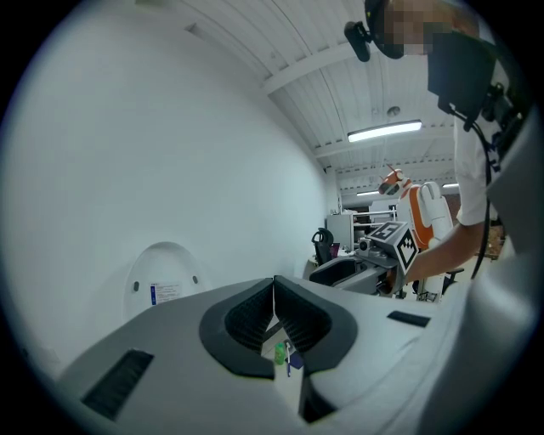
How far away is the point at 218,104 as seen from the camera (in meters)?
0.735

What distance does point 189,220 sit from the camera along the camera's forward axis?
60.2cm

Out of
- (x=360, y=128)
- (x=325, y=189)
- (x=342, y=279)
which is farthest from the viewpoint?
(x=325, y=189)

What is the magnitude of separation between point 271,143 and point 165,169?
106.7 centimetres

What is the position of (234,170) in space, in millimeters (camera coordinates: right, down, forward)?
(-282, -319, 861)

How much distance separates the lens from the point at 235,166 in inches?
34.15

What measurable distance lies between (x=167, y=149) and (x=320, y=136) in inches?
97.42

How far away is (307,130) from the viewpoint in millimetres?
2033

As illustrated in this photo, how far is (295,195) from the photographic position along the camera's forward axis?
5.243 feet

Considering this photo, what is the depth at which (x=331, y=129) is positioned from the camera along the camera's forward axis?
1.940m

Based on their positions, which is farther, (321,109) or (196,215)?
(321,109)

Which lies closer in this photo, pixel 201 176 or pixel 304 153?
pixel 201 176

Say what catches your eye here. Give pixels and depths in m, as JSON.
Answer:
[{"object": "raised toilet lid", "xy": [165, 277], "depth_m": 0.414}]

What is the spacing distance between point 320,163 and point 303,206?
1.958 m

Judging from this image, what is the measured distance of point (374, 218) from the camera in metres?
3.982

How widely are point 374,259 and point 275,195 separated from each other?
111.3 cm

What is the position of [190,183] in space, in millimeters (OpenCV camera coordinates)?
(-449, -174, 613)

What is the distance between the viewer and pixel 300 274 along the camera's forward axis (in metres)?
1.575
